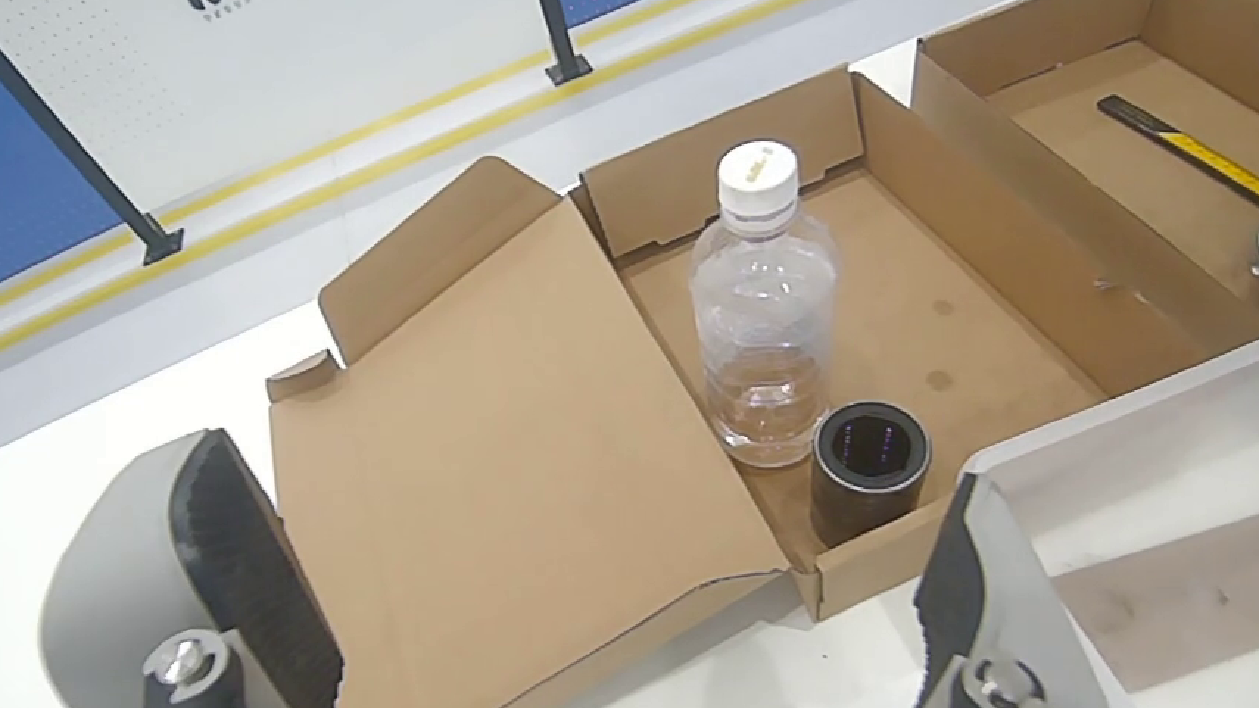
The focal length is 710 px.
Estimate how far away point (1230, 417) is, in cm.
30.5
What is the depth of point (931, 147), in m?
0.44
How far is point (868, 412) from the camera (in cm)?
32.7
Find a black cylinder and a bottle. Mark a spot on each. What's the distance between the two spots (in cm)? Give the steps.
Black cylinder: at (868, 451), depth ≈ 33.8 cm
Bottle: at (763, 278), depth ≈ 29.5 cm
Offset across the image ≈ 9.4 cm
Depth offset = 33.8 - 29.5 = 4.3 cm
Straight-line distance = √(offset across the image² + depth offset²) = √(9.4² + 4.3²) = 10.3 cm
